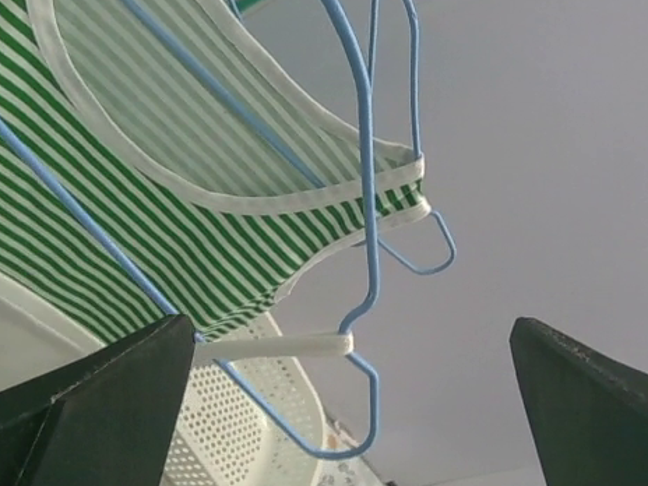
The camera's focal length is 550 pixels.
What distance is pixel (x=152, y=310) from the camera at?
38.8 cm
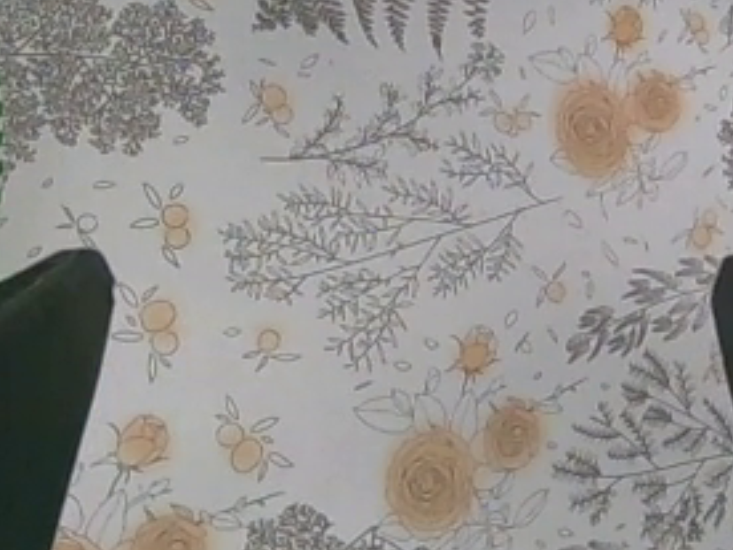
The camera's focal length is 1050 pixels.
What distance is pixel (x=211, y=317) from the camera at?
39.1 cm
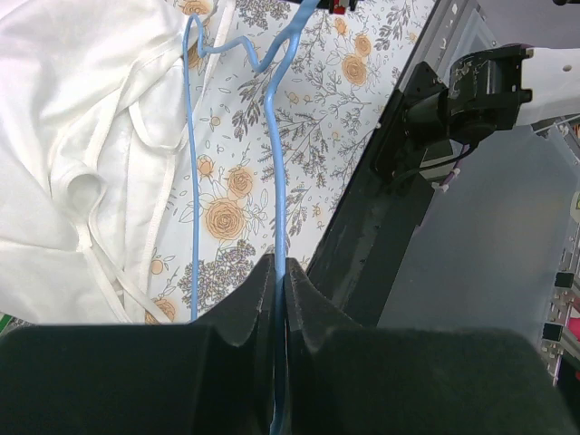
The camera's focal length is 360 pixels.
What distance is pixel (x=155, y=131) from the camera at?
32.2 cm
